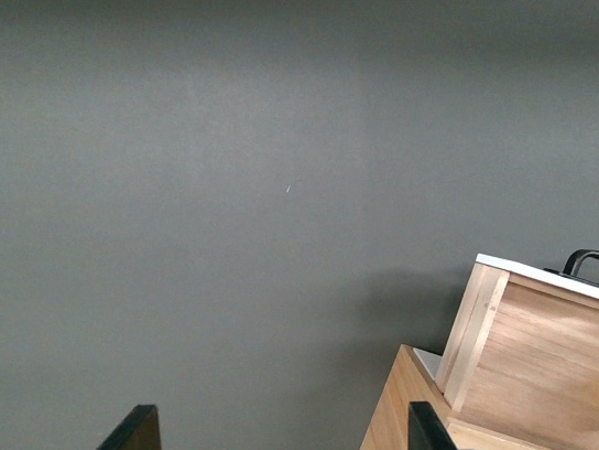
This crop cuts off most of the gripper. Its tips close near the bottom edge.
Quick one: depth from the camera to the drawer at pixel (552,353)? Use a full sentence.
The drawer at pixel (552,353) has a depth from the camera of 17.7 inches.
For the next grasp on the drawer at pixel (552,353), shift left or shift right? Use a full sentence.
Relative to the gripper, the drawer at pixel (552,353) is on the right.
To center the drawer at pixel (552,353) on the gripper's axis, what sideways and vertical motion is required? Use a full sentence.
The alignment correction needed for the drawer at pixel (552,353) in the gripper's frame is 10.4 inches right and 2.0 inches down.
